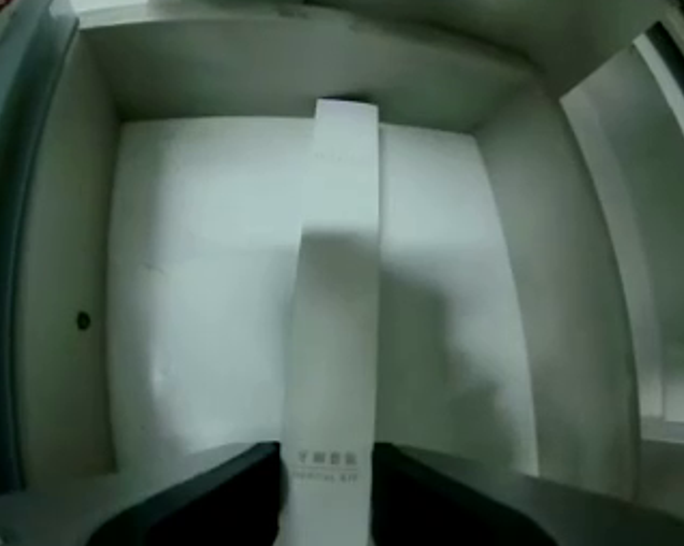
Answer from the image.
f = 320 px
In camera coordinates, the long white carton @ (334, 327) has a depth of 11.7 cm.
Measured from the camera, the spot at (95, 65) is 10.9 cm away.
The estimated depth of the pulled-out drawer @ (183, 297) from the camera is 13.4 cm.
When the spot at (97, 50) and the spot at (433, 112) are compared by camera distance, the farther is the spot at (433, 112).
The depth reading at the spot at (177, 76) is 13.0 cm.
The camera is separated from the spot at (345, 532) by 9.5 cm.
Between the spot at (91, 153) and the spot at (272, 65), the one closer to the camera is the spot at (91, 153).
